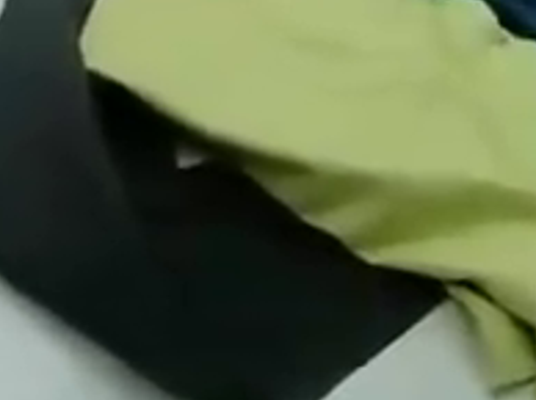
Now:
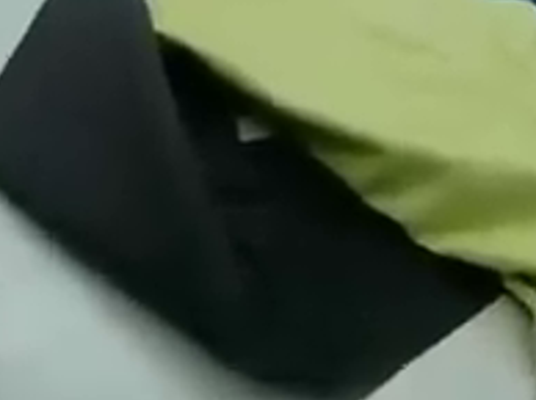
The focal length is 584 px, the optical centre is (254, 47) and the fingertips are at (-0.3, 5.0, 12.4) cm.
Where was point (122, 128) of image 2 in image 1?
[58, 165]
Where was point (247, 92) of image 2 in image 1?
[179, 123]
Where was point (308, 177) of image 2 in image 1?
[243, 197]
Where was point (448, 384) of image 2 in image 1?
[393, 394]
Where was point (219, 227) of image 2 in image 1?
[154, 255]
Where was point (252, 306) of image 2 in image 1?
[182, 328]
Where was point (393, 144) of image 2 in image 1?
[324, 164]
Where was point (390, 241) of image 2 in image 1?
[328, 255]
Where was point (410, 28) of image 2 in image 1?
[348, 38]
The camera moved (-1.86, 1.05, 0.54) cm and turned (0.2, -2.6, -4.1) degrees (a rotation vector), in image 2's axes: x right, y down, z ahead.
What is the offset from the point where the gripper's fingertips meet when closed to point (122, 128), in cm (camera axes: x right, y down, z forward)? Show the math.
In image 1: (58, 165)
Lens distortion: too large to triangulate
Depth ≈ 20.4 cm
Right of the camera = (x - centre x) × depth / focal length = (122 - 254) × 20.4 / 584 = -4.6 cm
Down from the camera = (y - centre y) × depth / focal length = (128 - 47) × 20.4 / 584 = 2.8 cm
Offset = (right, down, depth) - fingertips = (-4.6, 2.8, 20.4) - (-0.3, 5.0, 12.4) = (-4.3, -2.2, 8.0) cm
Between the fingers? no
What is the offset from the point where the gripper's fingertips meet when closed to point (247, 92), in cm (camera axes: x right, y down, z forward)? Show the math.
In image 1: (179, 123)
Lens distortion: small
Corrected for the turn = (179, 123) rotated by (-0.2, 2.6, 4.1) degrees = (200, 120)
Shift in x = 200 - 247 = -47 px
Pixels from centre = 200 - 254 = -54 px
Depth = (focal length × move right - pixels from centre × move ahead) / shift = (584 × (-1.86) - (-54) × 0.54) / (-47) = (-1086.24 - (-29.16)) / (-47) = -1057.08 / (-47) = 22.5 cm
Right of the camera = (x - centre x) × depth / focal length = (247 - 254) × 22.5 / 584 = -0.3 cm
Down from the camera = (y - centre y) × depth / focal length = (92 - 47) × 22.5 / 584 = 1.7 cm
Offset = (right, down, depth) - fingertips = (-0.3, 1.7, 22.5) - (-0.3, 5.0, 12.4) = (0.0, -3.3, 10.1) cm
Between the fingers? no
